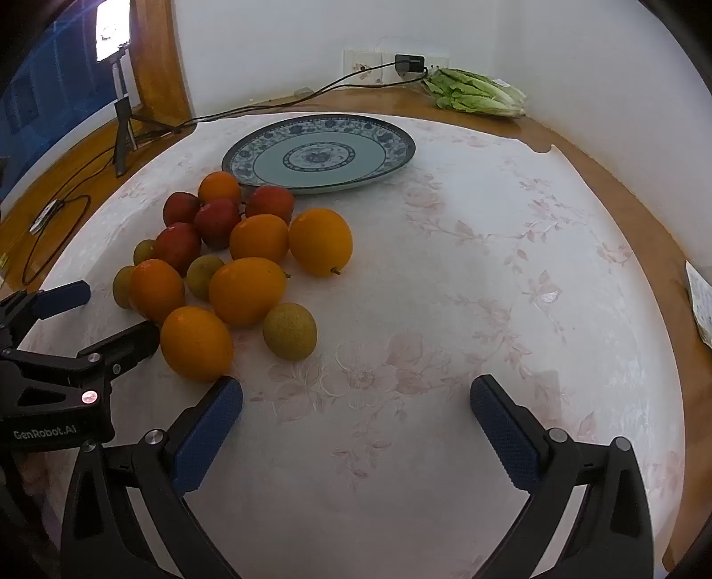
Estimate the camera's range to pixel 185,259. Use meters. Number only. 0.14
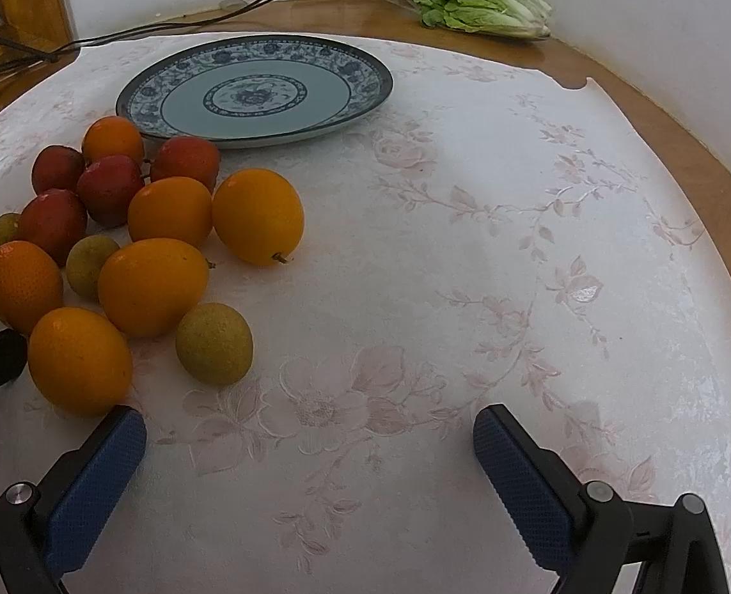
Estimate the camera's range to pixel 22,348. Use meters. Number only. 0.10
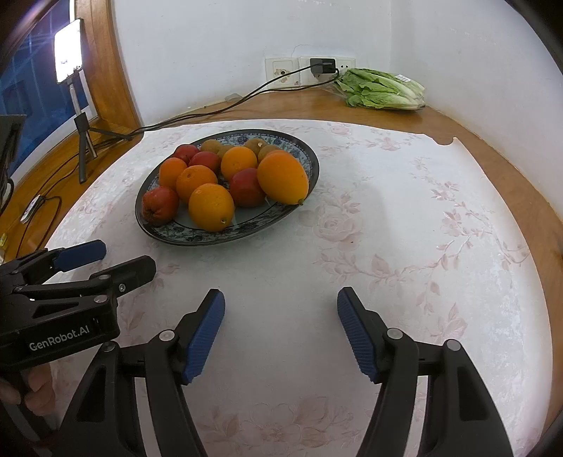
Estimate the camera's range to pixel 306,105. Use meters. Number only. 0.37
